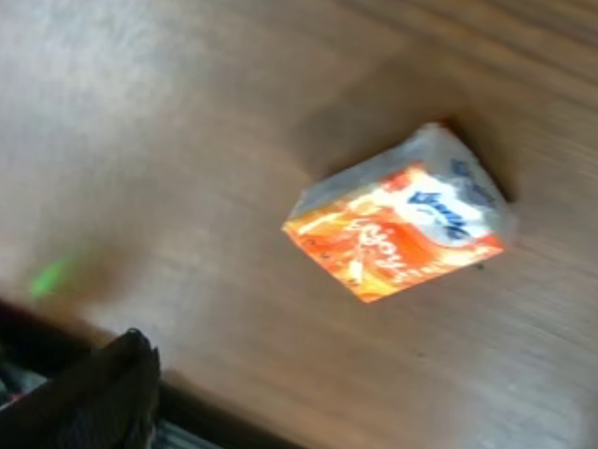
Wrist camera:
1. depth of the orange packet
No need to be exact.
~21 centimeters
